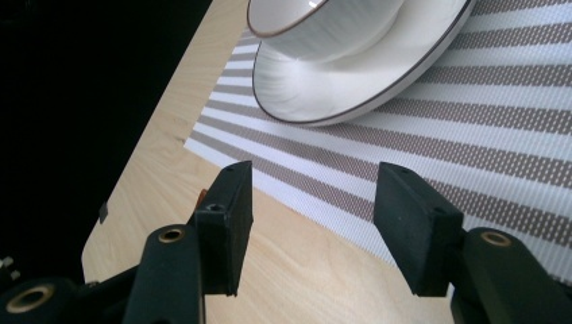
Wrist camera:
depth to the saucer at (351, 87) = 20.7 cm
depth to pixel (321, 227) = 19.0 cm
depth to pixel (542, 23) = 14.5 cm
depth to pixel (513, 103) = 14.0 cm
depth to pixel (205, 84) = 41.5 cm
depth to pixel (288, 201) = 21.8 cm
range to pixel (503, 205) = 12.7 cm
